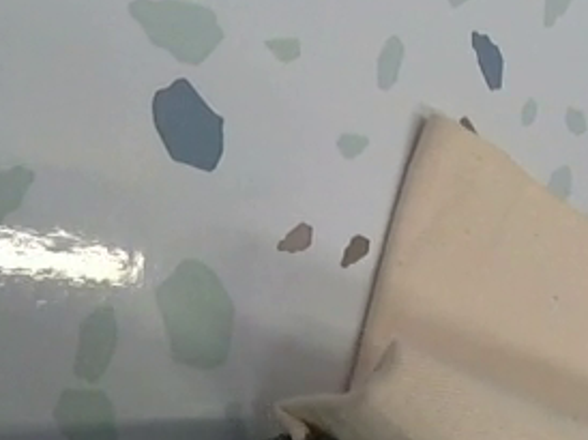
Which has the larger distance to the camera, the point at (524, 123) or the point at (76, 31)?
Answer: point at (524, 123)
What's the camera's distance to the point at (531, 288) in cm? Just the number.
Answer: 20.5
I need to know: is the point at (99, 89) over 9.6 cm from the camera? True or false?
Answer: True.
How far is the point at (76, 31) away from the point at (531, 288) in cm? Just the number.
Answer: 12.8
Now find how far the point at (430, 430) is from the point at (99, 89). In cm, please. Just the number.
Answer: 8.5
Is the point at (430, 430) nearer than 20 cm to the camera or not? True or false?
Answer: True.
